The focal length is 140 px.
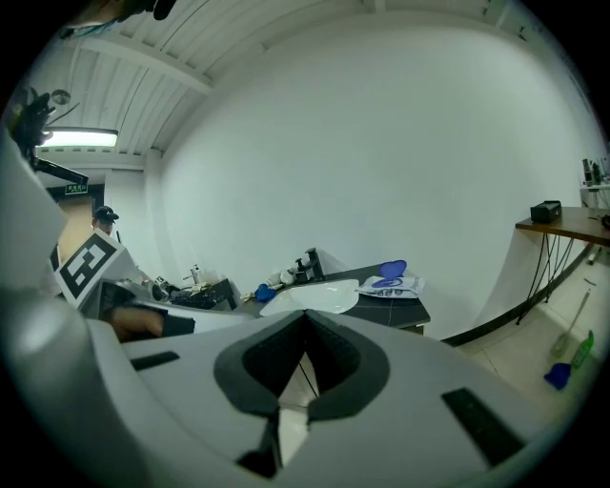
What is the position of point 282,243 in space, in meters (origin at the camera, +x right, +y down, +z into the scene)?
(-0.137, 0.009, 0.872)

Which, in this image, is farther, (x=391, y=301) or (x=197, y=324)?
(x=391, y=301)

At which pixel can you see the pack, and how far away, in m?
(393, 284), 0.413 m

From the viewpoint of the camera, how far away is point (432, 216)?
571 millimetres

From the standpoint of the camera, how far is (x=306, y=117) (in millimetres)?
701

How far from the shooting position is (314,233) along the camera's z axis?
79.7cm

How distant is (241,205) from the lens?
94.3cm

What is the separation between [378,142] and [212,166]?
1.232 metres

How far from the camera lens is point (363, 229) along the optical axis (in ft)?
2.310

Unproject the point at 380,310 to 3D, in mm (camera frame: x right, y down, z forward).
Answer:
(216, 195, 362)

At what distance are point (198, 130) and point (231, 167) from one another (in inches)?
30.23

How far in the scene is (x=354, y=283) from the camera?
0.641 m

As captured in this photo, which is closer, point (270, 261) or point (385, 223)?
point (385, 223)

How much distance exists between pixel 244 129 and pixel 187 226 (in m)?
1.089

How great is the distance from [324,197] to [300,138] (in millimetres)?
389

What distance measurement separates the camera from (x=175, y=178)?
4.079ft

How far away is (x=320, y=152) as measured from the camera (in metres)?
0.713

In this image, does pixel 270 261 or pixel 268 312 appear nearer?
pixel 268 312
